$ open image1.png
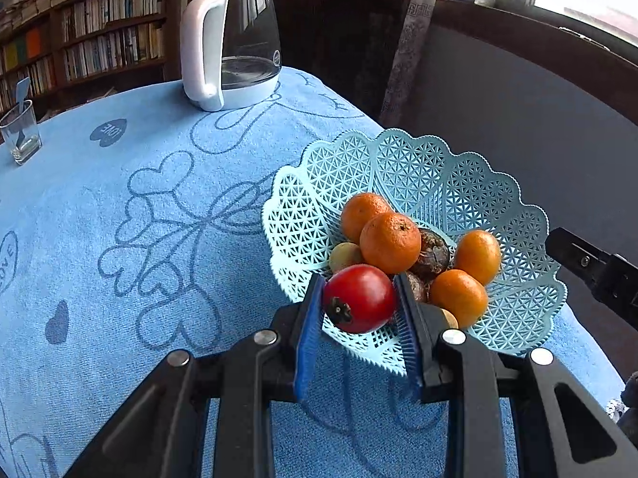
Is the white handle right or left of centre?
left

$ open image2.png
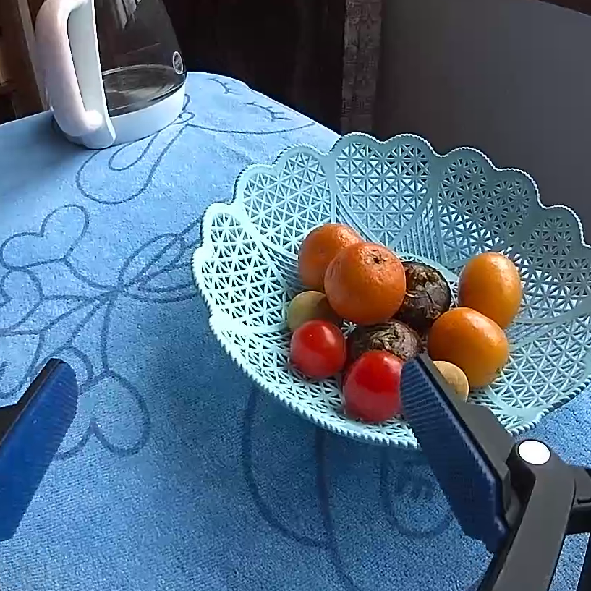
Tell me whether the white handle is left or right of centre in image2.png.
left

